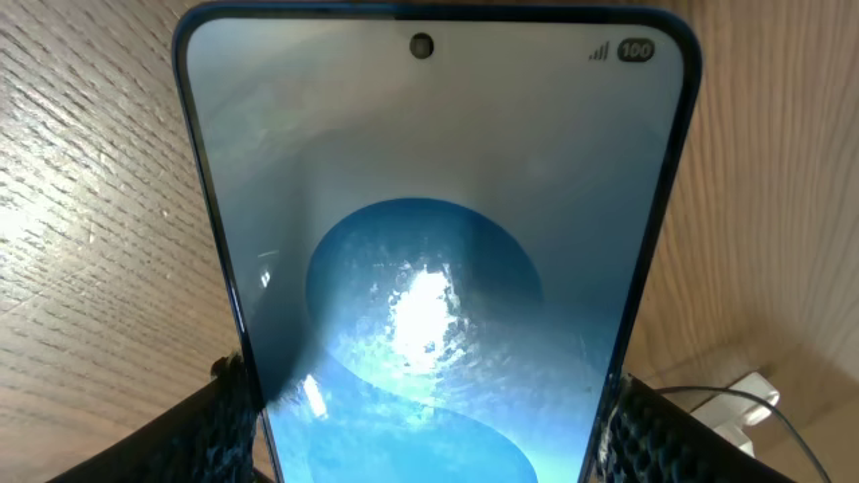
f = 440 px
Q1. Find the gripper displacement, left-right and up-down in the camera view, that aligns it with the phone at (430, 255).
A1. right: 0.1 cm, up: 3.6 cm

